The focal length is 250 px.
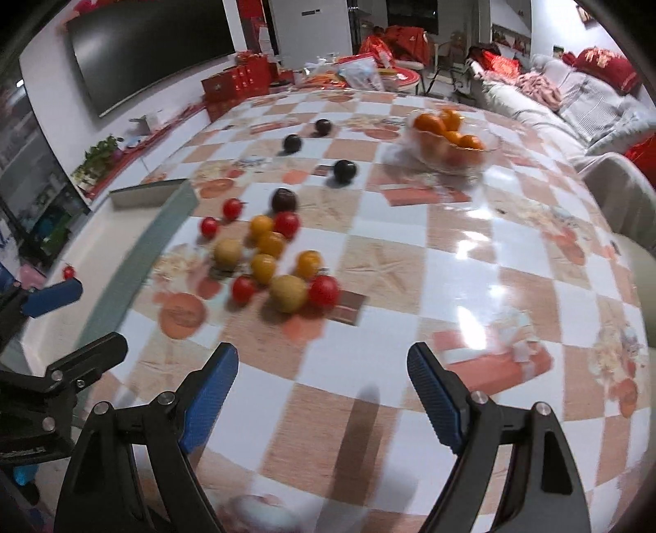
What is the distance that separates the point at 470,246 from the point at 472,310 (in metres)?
0.062

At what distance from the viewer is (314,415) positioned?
0.132 metres

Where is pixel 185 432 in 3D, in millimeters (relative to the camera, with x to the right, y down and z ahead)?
(-41, 46, 58)

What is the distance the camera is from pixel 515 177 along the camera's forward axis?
24.2cm

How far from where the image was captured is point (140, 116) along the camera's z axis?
136.3 cm

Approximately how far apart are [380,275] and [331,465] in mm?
133

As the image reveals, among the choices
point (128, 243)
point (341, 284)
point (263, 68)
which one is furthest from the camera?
point (263, 68)

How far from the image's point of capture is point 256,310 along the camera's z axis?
178mm

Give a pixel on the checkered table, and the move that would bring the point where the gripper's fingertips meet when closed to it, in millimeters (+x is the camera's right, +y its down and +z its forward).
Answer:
(472, 287), offset (112, -31, 37)

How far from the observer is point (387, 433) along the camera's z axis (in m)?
0.121

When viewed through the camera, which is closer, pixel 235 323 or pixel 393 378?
pixel 393 378

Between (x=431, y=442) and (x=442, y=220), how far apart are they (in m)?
0.181

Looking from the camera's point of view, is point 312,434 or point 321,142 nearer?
point 312,434

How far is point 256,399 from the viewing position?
5.55 inches

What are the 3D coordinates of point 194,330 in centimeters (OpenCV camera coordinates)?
(-9.7, 3.9, 17.3)

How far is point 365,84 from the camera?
685 millimetres

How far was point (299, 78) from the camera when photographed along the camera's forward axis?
85.9 centimetres

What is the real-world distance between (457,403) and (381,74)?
109.2 cm
